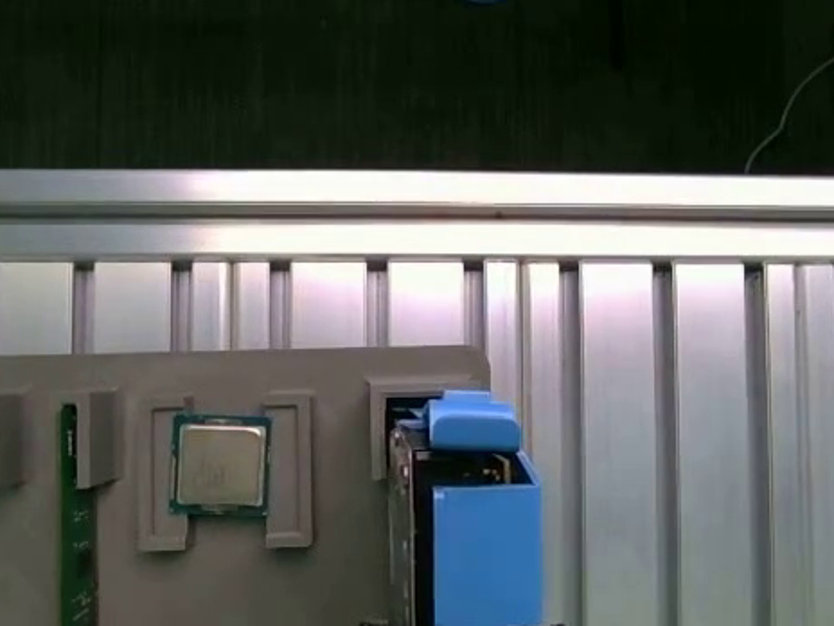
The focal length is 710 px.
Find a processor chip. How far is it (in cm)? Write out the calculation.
Pixel: (218, 448)
Edge pixels: (219, 514), (221, 417)
Size in pixels = sqrt((221 - 219)^2 + (514 - 417)^2) = 97 px
Physical size: about 3.6 cm
Depth = focal length * physical size / size in pixels = 710 * 3.6 / 97 = 26.4 cm
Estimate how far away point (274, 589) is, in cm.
27.5
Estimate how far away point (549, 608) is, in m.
0.286
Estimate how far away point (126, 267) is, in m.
0.285
